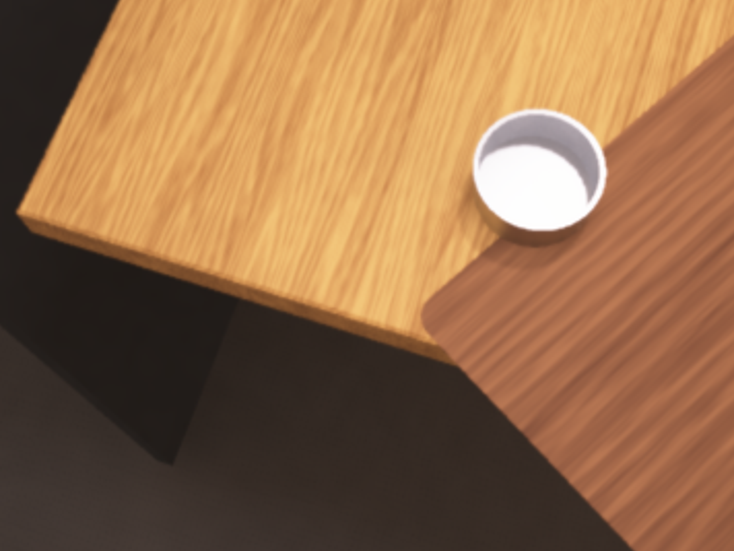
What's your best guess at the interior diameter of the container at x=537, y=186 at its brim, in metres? 0.061 meters
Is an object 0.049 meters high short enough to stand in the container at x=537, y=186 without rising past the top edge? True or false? False
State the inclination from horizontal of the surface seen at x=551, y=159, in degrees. 0 deg
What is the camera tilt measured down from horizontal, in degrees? 70 deg
